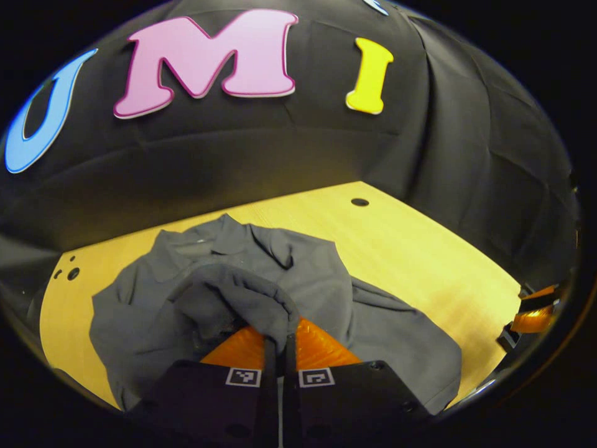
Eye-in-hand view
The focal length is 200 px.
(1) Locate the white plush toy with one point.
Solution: I'd need a view that shows the white plush toy, and this one doesn't.
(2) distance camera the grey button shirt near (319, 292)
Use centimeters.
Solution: Around 26.1 cm.
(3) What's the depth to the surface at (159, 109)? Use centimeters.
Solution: It's about 24.1 cm away.
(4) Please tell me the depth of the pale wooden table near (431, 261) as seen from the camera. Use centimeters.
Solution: Close to 35.5 cm.
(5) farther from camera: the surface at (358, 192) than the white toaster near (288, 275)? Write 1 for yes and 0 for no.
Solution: There isn't a white toaster in this view.
